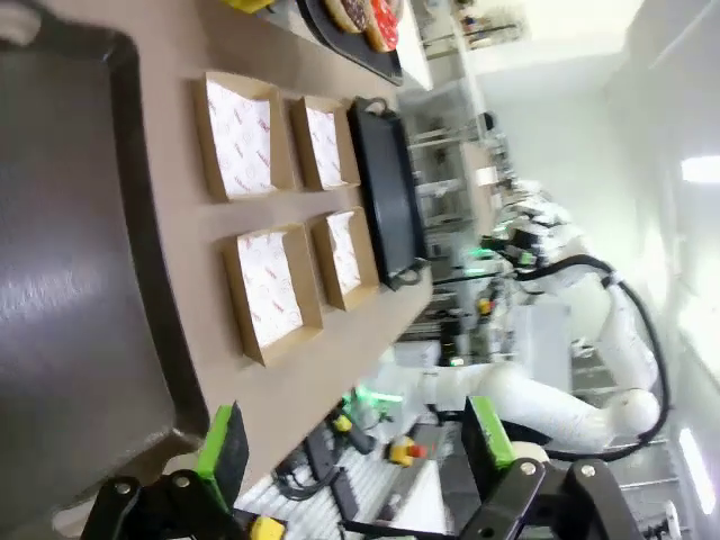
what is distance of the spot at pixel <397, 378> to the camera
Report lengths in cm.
103.6
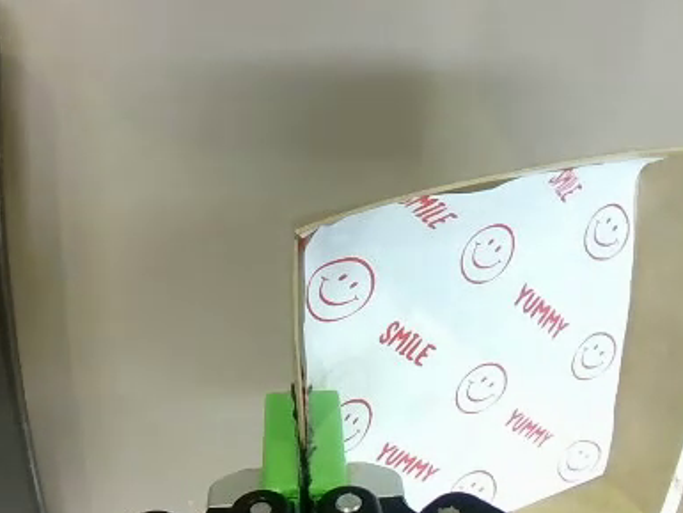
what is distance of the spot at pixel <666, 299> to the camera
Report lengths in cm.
18.4
